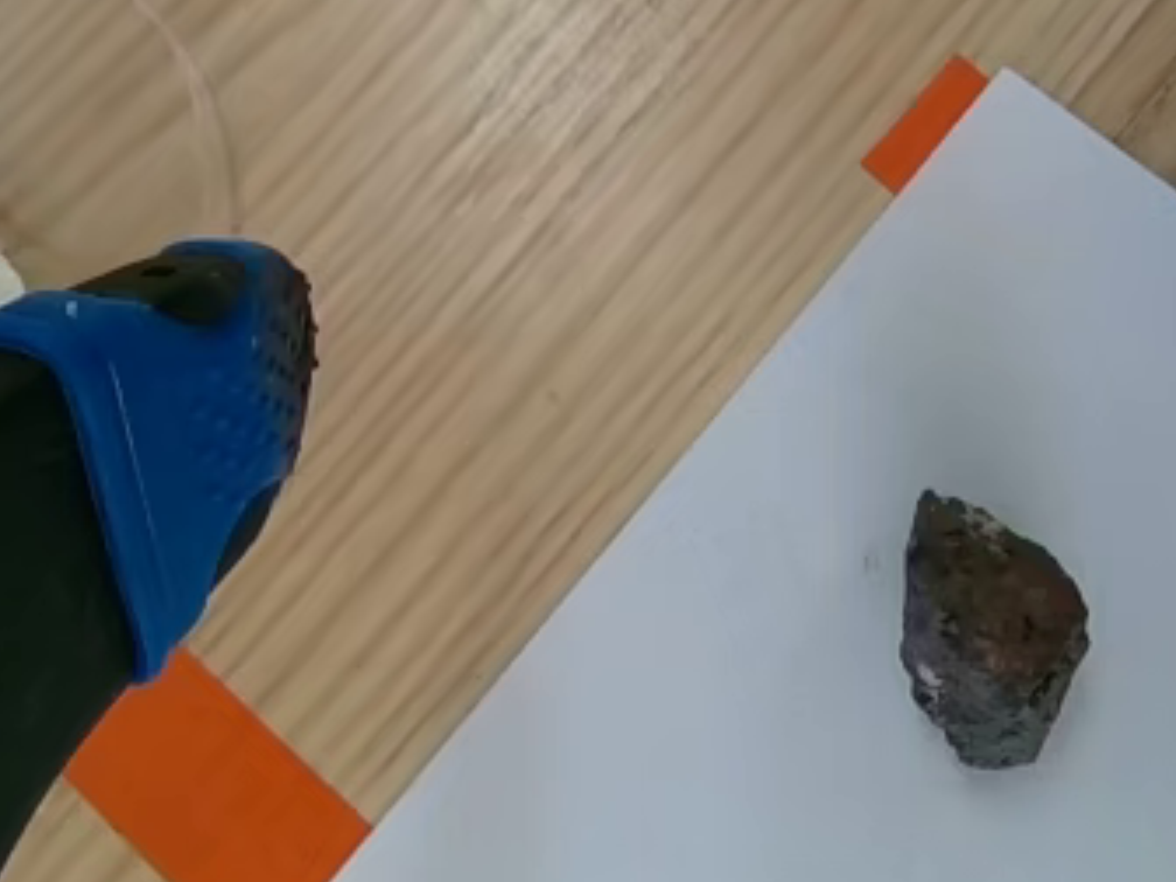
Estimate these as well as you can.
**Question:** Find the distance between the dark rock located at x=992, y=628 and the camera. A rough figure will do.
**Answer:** approximately 138 mm

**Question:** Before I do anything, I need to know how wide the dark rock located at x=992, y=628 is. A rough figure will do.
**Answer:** approximately 19 mm

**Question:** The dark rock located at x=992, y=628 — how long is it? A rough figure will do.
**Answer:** approximately 27 mm

